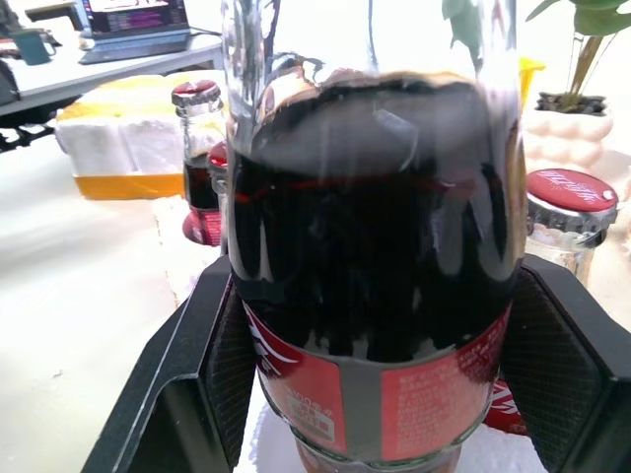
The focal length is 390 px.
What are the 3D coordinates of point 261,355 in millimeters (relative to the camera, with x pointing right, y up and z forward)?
(-9, -21, 69)

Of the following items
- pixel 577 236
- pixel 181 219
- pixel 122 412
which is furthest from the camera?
pixel 181 219

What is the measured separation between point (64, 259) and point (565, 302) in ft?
1.490

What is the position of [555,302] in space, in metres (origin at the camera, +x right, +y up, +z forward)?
(0.042, -0.011, 0.066)

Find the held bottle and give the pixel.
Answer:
(375, 295)

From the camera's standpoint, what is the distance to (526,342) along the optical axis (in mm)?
71

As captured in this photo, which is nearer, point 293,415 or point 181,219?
point 293,415

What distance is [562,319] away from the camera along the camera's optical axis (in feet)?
0.208

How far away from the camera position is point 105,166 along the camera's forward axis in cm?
44.3

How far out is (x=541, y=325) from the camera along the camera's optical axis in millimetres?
67

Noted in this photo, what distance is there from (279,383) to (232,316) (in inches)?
0.56

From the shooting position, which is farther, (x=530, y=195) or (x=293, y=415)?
(x=530, y=195)

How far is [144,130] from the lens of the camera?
1.377 ft

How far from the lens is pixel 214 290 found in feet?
0.235

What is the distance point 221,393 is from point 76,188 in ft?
1.823

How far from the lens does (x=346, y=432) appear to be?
64 mm

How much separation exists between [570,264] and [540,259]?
0.058 m

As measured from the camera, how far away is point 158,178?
1.487 ft
